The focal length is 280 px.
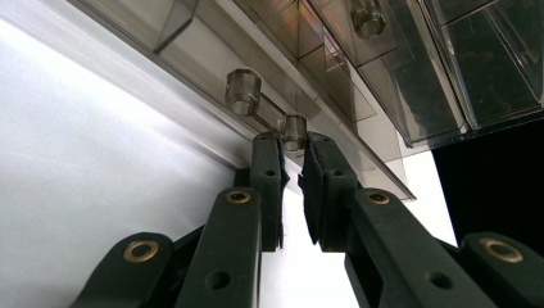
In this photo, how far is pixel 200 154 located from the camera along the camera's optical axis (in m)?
0.08

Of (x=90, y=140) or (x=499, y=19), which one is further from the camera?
(x=499, y=19)

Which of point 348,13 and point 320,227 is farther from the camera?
point 348,13

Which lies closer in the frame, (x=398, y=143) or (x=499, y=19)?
(x=499, y=19)

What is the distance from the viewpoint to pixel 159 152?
0.232 feet

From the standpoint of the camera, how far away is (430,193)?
0.40 meters

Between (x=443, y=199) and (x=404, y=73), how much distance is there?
0.47 meters

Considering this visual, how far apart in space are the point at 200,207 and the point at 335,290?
0.256ft

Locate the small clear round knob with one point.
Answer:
[295,130]

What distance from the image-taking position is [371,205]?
65mm

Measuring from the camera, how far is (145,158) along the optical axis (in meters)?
0.07

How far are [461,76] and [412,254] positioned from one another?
0.11m

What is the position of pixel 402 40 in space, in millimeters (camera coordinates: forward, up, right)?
(110, 45, 52)

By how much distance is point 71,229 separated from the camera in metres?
0.05

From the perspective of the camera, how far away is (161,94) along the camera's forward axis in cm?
7.7

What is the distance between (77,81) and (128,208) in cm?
3.0

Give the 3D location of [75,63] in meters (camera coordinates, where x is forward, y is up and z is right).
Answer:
(0.061, 0.020, -0.043)

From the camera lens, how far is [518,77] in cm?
12.2
